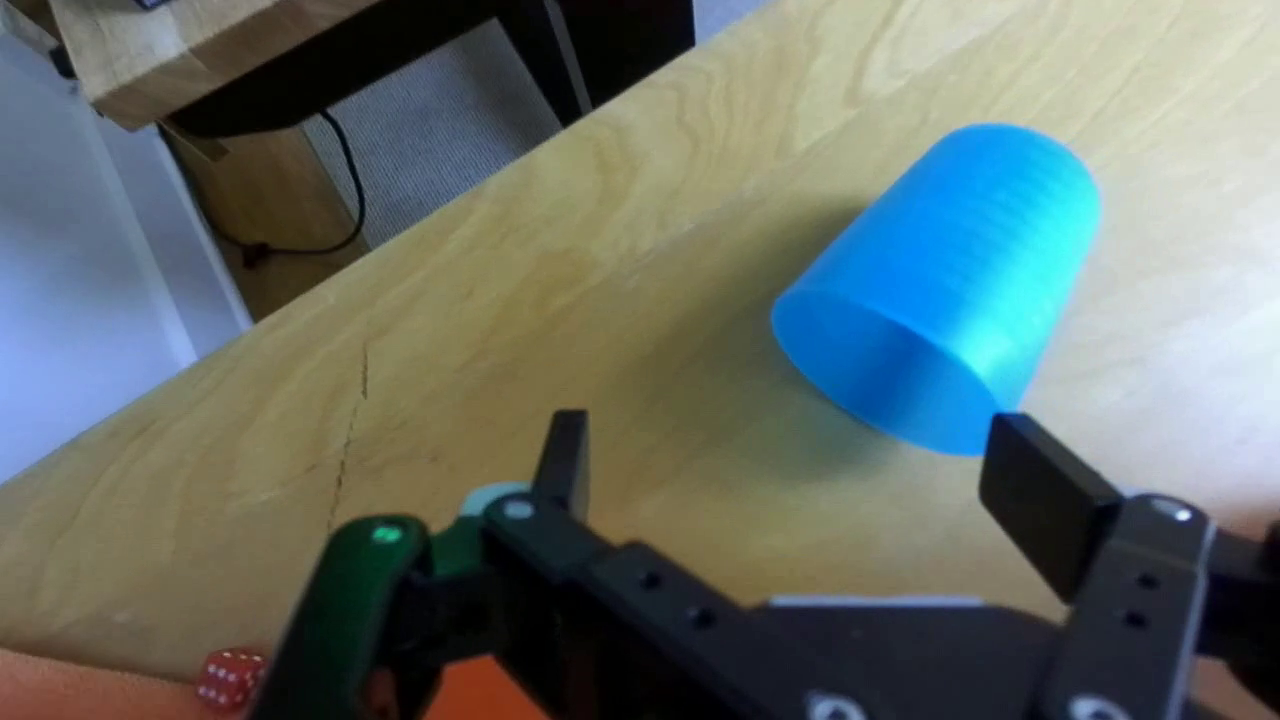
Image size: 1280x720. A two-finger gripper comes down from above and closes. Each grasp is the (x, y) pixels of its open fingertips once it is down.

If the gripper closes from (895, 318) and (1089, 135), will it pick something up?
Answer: No

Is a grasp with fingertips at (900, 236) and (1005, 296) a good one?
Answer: No

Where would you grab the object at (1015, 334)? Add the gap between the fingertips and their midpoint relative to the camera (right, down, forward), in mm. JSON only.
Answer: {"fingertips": [[831, 199], [1089, 342]], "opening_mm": 85, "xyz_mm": [93, -29, 221]}

